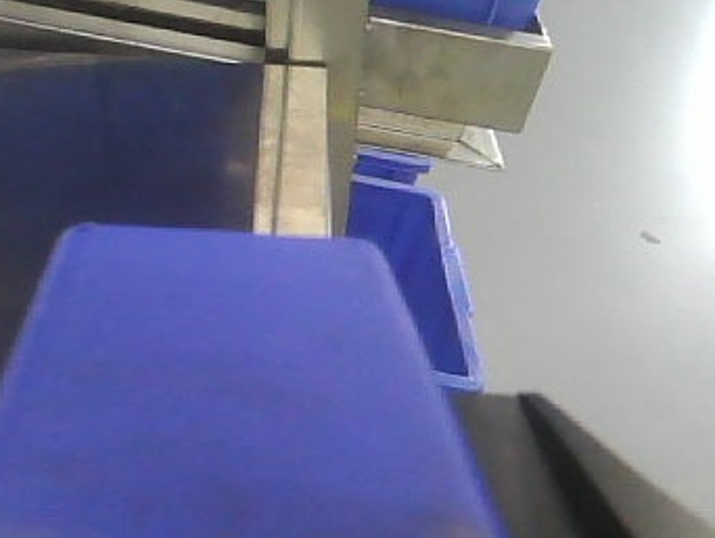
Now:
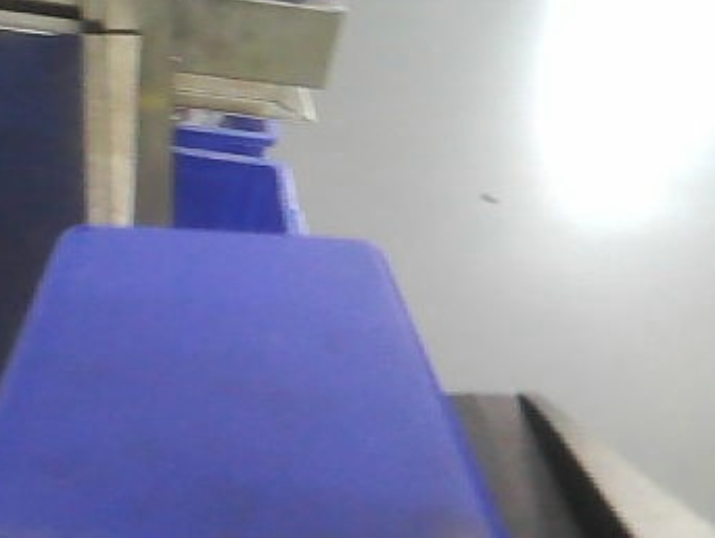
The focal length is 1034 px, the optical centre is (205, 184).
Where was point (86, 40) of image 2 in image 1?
[268, 70]
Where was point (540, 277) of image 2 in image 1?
[700, 328]
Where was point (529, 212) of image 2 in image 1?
[689, 255]
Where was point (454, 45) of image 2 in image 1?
[608, 67]
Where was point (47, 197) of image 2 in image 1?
hidden
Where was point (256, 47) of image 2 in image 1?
[447, 83]
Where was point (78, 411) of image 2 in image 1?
on the gripper
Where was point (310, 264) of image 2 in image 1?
moved
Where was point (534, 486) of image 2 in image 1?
on the gripper
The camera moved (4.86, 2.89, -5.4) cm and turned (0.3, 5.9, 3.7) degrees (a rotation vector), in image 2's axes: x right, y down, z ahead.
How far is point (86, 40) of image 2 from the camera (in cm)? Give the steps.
In image 1: (268, 70)
Lens distortion: small
Without the rotation = (268, 70) rotated by (-0.3, -5.9, -3.7) degrees = (154, 75)
Shift in x = 154 - 86 = 68 px
Pixels from centre = 154 - 205 = -51 px
Depth = (focal length × move right - pixels from centre × move ahead) / shift = (1034 × 4.86 - (-51) × (-5.4)) / 68 = (5025.24 - 275.4) / 68 = 4749.84 / 68 = 69.9 cm
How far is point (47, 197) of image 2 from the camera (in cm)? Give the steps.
In image 1: hidden, so can't triangulate
Depth by eye ≈ 53.4 cm
